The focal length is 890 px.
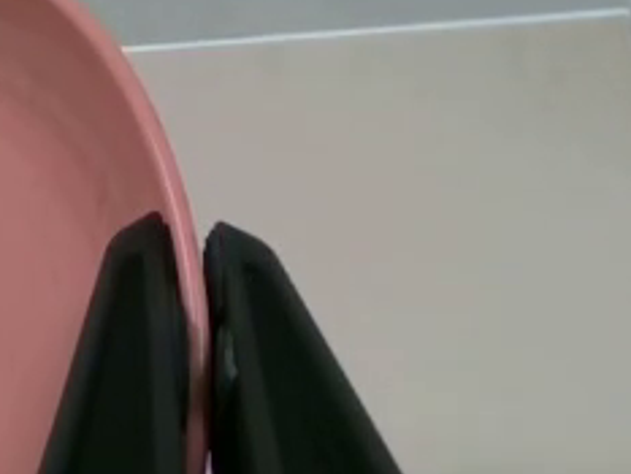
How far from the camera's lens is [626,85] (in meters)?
0.57

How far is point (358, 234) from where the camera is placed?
0.49m

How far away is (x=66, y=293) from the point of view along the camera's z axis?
137mm

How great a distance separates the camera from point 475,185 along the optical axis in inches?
20.23

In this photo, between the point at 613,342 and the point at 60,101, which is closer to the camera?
the point at 60,101

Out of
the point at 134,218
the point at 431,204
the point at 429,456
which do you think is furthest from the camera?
the point at 431,204

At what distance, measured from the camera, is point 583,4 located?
64.2 cm

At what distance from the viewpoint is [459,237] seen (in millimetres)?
483

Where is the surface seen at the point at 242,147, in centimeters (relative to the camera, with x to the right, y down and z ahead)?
(-4.9, -5.7, 56.8)

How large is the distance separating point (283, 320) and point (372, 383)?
12.37 inches

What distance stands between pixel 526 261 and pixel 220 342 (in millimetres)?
375

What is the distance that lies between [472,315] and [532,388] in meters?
0.05

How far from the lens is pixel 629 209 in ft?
1.60

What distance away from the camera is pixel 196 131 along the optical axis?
1.938 ft

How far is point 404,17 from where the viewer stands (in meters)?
0.66

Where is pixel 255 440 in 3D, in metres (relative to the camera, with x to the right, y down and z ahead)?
(-0.006, 0.020, 0.086)

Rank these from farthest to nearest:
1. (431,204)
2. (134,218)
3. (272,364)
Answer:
(431,204)
(134,218)
(272,364)

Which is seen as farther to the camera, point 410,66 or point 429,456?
point 410,66

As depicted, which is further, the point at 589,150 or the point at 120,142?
the point at 589,150

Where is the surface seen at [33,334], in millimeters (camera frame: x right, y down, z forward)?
(-46, 16, 138)

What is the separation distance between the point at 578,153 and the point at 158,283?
455mm

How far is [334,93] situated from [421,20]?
9.8 cm

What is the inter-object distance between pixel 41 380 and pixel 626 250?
0.38 m
